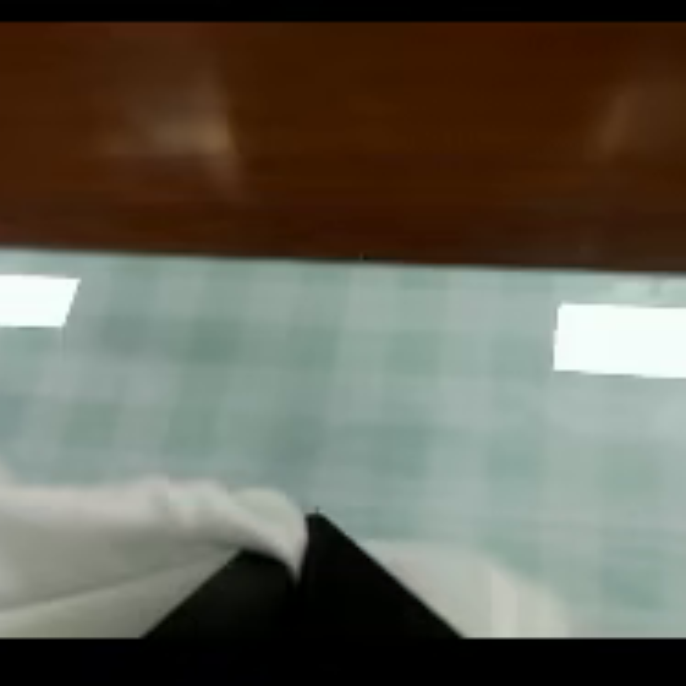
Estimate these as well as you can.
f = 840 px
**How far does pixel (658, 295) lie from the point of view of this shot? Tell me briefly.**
Maybe 645mm.

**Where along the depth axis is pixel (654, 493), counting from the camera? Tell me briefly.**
The depth is 570mm.

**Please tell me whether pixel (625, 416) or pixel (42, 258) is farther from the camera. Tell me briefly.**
It would be pixel (42, 258).

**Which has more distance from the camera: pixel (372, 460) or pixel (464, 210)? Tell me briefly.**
Pixel (464, 210) is further.

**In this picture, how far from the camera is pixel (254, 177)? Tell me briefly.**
Close to 686mm.

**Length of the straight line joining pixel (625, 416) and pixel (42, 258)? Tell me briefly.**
About 485mm apart.

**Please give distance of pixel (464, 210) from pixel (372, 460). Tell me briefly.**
I'd say 224mm.

